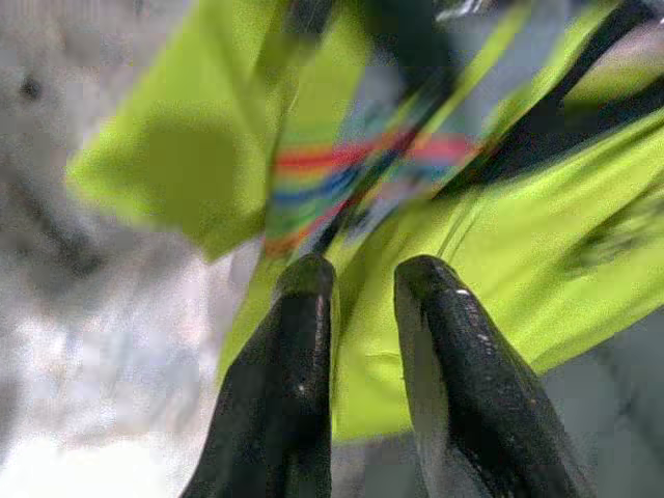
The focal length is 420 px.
Determine whether the point at (476, 308) is located at a distance greater than 14 cm from the camera.
A) Yes
B) No

B) No

The point at (132, 479) — depth?
A) 41 cm
B) 64 cm

B) 64 cm

distance from camera to the point at (103, 337)?
A) 69 cm
B) 49 cm

A) 69 cm

